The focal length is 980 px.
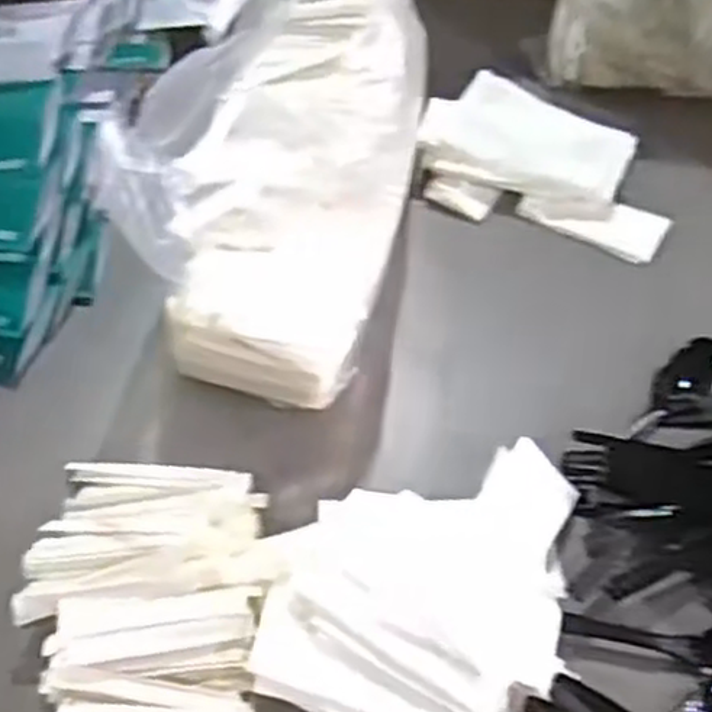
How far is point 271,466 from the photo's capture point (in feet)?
1.940

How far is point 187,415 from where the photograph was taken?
1.943ft

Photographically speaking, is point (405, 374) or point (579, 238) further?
point (579, 238)

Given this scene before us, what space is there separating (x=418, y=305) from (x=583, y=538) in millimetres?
189

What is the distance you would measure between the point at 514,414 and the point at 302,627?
21.7 cm

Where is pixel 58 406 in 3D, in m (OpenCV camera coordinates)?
(-0.183, 0.031, 0.584)

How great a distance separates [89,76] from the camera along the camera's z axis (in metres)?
0.711

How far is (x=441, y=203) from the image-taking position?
0.717 m

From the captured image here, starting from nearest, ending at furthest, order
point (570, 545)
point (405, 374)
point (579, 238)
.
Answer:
1. point (570, 545)
2. point (405, 374)
3. point (579, 238)

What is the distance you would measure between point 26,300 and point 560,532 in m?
0.345

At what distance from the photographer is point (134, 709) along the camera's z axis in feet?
1.513

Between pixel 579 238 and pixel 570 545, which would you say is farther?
pixel 579 238

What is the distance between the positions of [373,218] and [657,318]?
21.2 cm

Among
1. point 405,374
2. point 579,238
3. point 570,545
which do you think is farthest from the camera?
point 579,238

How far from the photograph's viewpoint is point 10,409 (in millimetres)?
578

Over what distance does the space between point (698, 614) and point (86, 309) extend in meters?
0.406

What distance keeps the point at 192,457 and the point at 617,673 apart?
262mm

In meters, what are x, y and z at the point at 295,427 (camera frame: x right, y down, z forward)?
(-0.039, 0.045, 0.605)

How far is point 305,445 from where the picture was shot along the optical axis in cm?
60.1

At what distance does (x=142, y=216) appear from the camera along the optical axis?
1.633ft

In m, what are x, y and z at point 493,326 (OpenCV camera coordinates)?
(0.086, -0.017, 0.658)

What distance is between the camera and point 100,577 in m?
0.472
